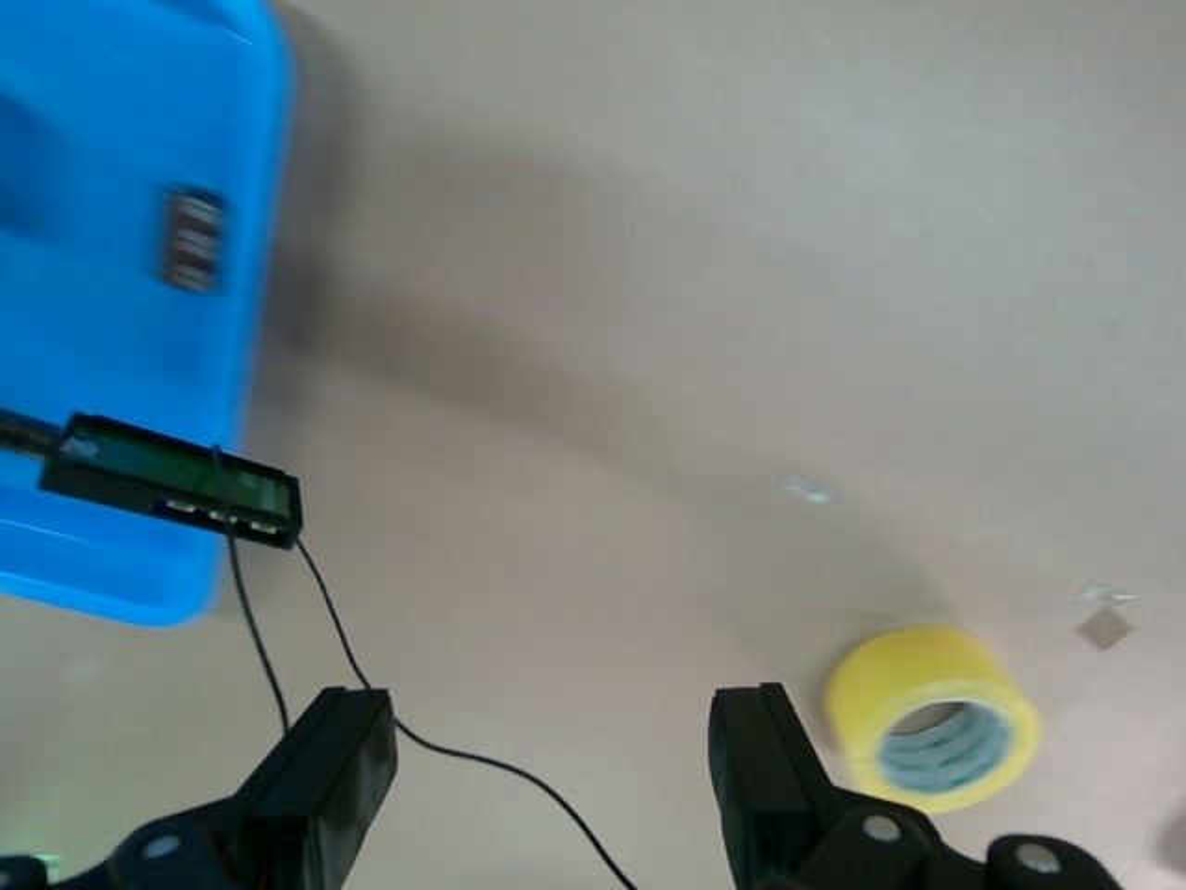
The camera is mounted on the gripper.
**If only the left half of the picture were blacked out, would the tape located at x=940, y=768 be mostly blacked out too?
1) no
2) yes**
1)

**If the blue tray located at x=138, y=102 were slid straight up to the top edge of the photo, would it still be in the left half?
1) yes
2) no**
1)

